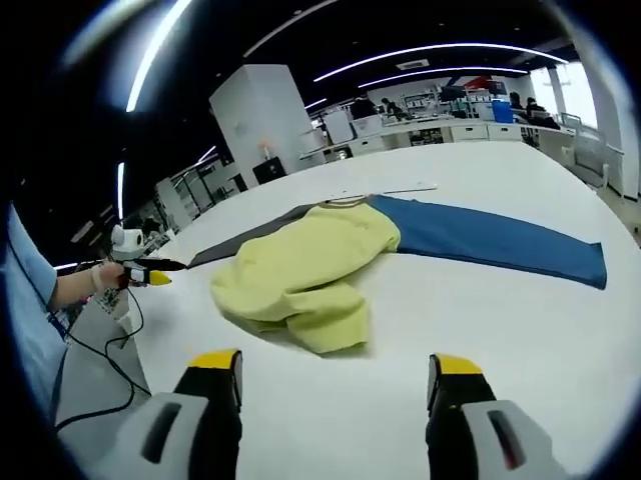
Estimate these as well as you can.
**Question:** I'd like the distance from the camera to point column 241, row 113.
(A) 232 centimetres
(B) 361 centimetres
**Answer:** A

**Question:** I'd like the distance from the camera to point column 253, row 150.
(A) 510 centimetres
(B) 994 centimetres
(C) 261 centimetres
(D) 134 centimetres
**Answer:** C

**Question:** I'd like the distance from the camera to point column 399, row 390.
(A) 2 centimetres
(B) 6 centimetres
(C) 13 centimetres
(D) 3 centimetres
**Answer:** C

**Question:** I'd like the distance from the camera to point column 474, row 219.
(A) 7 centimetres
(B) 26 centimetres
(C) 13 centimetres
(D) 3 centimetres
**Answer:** B

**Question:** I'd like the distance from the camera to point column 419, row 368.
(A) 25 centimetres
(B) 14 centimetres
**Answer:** B

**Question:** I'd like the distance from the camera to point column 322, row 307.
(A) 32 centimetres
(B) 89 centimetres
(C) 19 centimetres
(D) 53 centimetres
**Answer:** C

